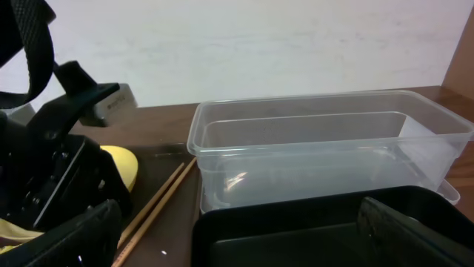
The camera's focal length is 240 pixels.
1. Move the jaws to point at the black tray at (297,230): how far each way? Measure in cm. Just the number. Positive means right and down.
[7.0, 14.3]
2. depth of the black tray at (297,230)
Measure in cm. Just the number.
27.3
